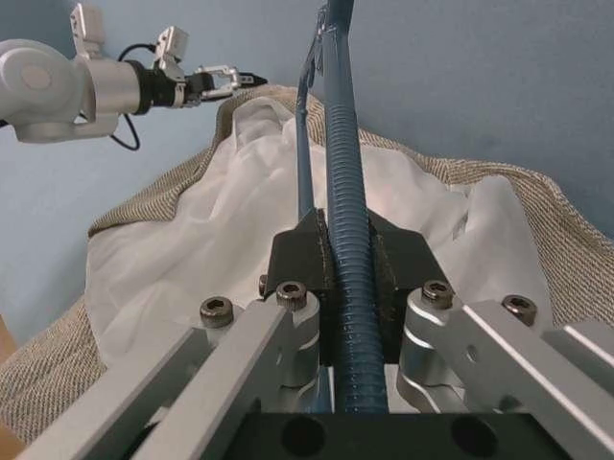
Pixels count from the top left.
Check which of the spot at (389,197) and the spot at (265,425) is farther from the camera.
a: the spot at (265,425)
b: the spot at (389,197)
b
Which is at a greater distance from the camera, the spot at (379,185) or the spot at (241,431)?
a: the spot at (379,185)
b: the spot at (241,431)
a
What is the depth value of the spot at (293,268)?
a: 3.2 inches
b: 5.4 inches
b
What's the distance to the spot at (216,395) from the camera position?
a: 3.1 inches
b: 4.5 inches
a
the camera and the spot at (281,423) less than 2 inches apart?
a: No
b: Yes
a
